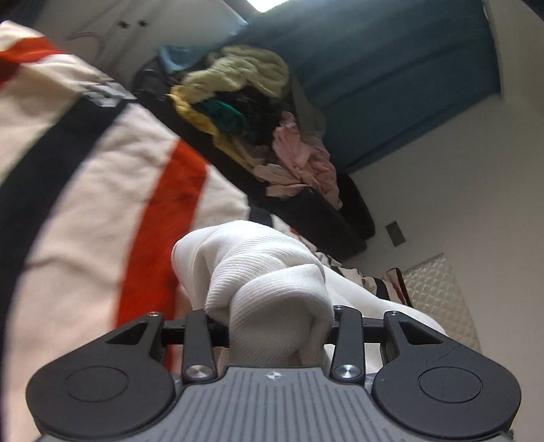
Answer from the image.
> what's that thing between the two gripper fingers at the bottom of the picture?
it's a bunched-up piece of white fabric.
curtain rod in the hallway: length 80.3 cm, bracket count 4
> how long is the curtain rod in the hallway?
the hallway curtain rod is 80.3 cm long.
> I need to know: is the bed cover at column 102, row 190 over 5 in from the camera? Format: JSON
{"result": true}
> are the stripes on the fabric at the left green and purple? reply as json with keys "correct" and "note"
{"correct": false, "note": "the stripes are black and orange-red on a pale background"}
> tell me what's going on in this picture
a black two-fingered gripper is at a crumpled white cloth over a striped fabric surface, with a heap of colourful cloths behind it.
